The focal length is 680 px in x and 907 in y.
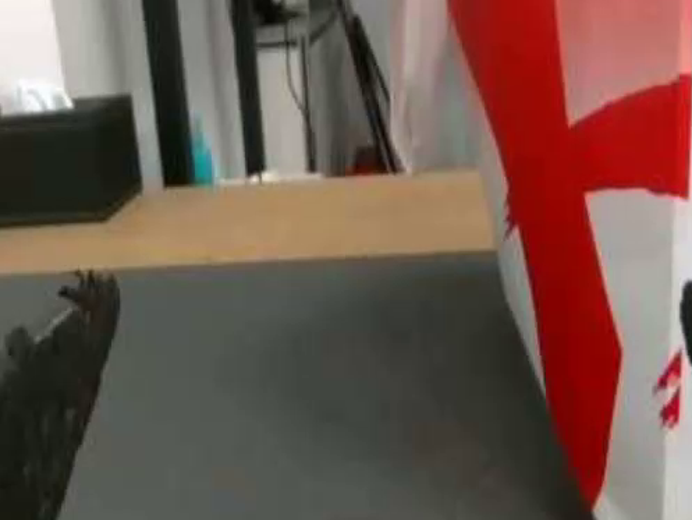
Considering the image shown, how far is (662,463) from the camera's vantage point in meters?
0.247

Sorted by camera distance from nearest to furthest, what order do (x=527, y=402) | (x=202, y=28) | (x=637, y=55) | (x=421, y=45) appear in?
(x=637, y=55) → (x=421, y=45) → (x=527, y=402) → (x=202, y=28)

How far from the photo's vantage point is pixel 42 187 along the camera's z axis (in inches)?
30.75

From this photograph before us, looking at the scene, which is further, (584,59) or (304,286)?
(304,286)

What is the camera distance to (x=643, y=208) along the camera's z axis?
0.238m

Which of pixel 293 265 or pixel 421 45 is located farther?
pixel 293 265

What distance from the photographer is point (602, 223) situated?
0.827ft

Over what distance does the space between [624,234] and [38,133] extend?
27.29 inches

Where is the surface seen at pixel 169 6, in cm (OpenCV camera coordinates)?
(-25.4, -27.1, 97.7)

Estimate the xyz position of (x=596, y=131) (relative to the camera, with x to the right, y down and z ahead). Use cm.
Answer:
(9.1, -3.5, 24.8)

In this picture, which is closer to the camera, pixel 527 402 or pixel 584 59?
pixel 584 59

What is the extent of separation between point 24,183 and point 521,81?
0.673m

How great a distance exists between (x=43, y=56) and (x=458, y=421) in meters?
0.716

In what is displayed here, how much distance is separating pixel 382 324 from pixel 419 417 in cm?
11.0

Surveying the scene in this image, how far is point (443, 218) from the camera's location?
2.258 ft

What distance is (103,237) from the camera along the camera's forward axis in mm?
731

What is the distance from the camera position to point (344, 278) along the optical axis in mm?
579

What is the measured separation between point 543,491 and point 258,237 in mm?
412

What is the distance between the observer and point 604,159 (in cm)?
24.7

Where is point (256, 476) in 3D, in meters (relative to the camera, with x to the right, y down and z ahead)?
(-0.049, 0.089, 0.367)

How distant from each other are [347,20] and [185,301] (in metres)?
2.190

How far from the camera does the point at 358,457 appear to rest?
373mm

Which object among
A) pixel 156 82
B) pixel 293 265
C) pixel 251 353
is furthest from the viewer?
pixel 156 82
